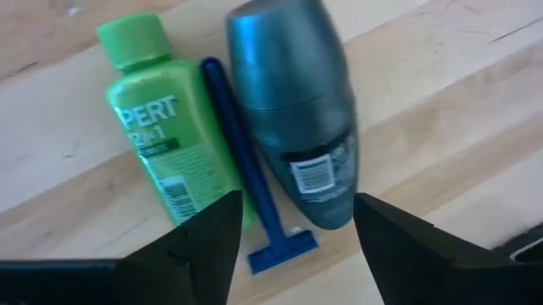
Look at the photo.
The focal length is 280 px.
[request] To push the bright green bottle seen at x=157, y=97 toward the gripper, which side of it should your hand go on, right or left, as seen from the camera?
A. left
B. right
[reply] A. left
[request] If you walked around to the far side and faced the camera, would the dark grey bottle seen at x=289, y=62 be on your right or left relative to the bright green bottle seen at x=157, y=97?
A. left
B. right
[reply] A. left
